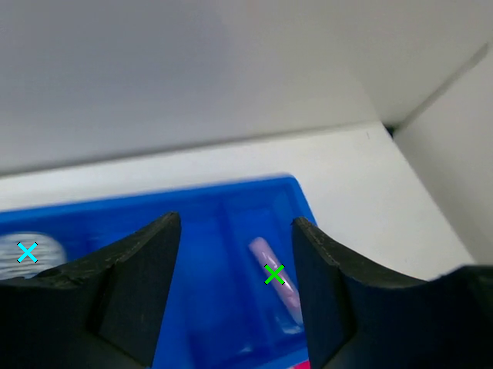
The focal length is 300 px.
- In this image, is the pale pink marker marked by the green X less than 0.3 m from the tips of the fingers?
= Yes
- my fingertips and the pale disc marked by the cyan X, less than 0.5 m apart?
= Yes
